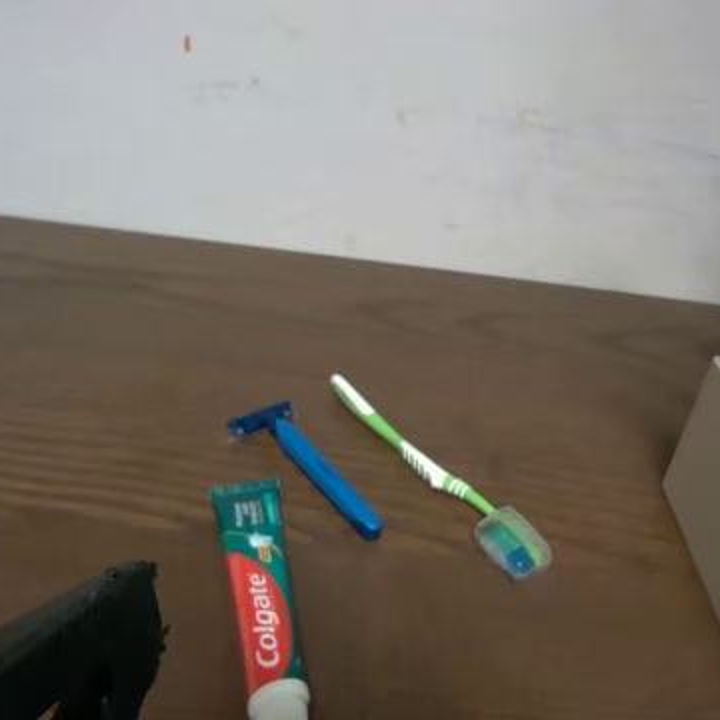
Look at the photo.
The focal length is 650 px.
Suppose the picture is rotated 270 degrees clockwise. Is the toothpaste tube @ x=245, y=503 then in the bottom or top half? bottom
Turned upside down by a half turn, would the image show the toothpaste tube in its left half? no
